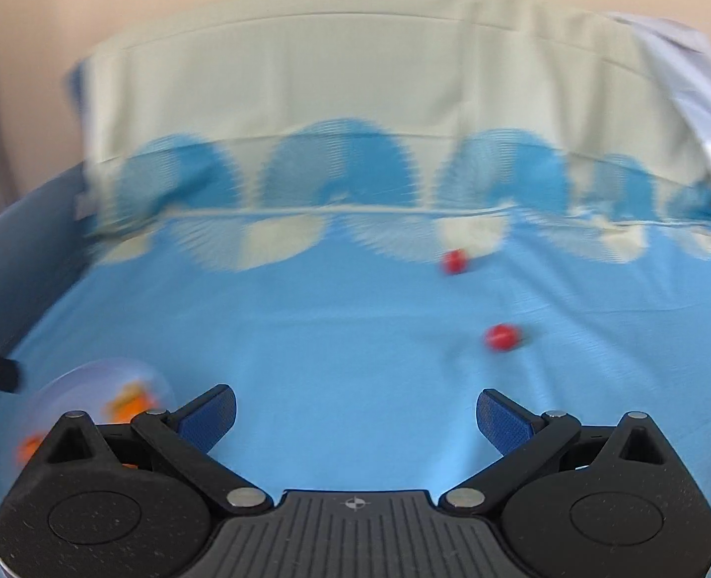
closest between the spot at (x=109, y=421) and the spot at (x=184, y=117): the spot at (x=109, y=421)
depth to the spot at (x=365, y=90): 54.1 cm
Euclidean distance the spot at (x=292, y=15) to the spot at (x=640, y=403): 70.8 cm
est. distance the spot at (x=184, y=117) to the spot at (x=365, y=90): 30.5 cm
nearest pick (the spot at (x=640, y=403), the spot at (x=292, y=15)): the spot at (x=640, y=403)
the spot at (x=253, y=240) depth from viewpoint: 54.6 cm
